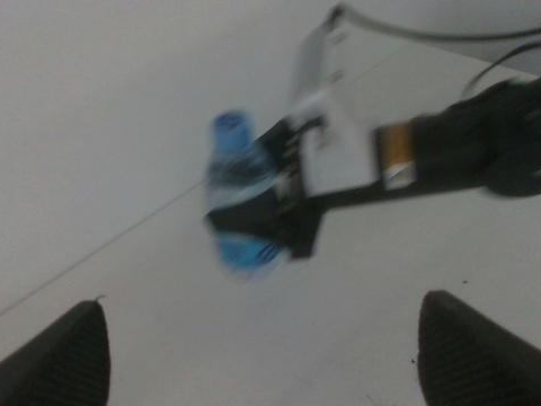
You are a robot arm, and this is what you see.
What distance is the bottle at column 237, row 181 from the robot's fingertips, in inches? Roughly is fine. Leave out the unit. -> 11
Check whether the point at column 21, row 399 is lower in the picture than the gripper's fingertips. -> yes
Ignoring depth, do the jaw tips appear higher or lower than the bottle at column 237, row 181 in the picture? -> lower
